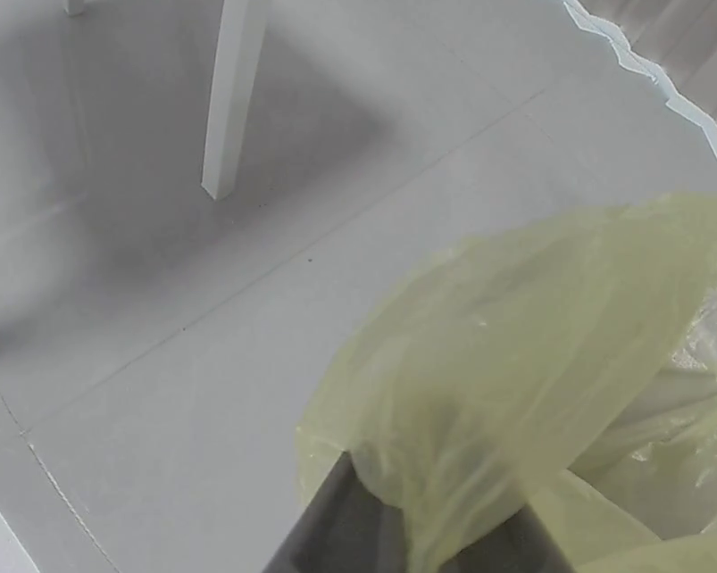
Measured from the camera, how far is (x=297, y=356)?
0.435 meters

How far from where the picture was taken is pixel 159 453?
14.26 inches

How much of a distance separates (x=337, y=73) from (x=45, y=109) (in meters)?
0.395

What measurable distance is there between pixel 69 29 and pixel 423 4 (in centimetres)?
66.0

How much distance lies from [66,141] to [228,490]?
38.4cm

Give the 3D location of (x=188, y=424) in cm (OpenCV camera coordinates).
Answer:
(-13.9, 11.7, 38.0)

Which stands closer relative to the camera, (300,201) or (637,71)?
(300,201)

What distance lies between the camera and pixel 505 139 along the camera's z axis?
0.676 meters

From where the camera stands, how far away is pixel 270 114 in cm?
55.0

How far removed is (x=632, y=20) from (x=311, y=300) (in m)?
1.256

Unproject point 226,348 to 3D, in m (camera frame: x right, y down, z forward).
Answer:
(-0.117, 0.057, 0.417)

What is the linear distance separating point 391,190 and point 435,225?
69 mm

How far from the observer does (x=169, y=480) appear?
1.167ft

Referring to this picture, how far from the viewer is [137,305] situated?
16.00 inches

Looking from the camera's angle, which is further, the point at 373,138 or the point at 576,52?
the point at 576,52

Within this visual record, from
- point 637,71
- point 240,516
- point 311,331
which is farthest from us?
point 637,71

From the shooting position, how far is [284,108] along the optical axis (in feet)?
1.839

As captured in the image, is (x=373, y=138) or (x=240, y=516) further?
(x=373, y=138)

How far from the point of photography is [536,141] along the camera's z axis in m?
0.700

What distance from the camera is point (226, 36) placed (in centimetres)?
30.7

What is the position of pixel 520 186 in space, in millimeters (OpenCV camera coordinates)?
(236, -141, 636)

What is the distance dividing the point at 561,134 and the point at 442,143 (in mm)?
274

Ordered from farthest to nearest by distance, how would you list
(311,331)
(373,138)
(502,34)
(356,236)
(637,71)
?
(637,71) > (502,34) > (373,138) > (356,236) > (311,331)
